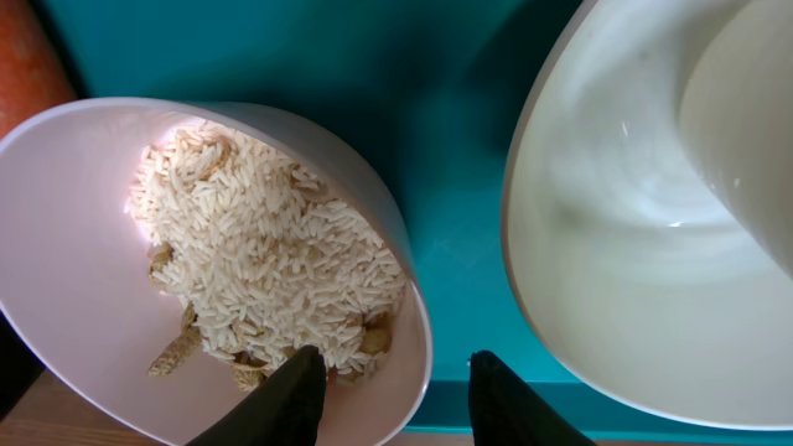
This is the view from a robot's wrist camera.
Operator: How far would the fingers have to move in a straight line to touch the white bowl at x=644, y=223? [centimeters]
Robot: Roughly 8.6cm.
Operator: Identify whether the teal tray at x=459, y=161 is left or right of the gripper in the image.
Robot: Right.
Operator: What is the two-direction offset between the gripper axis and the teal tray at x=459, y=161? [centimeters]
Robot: 1.9cm right / 3.6cm up.
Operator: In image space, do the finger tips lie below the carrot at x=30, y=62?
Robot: Yes.
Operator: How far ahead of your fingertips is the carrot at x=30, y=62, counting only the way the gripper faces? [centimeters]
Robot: Roughly 4.5cm.
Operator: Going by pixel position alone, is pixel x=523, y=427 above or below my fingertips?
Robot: Below.
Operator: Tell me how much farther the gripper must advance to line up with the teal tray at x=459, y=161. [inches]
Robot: Roughly 1.8in.
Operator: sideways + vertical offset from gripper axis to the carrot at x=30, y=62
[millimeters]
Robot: 99mm left / 64mm up.
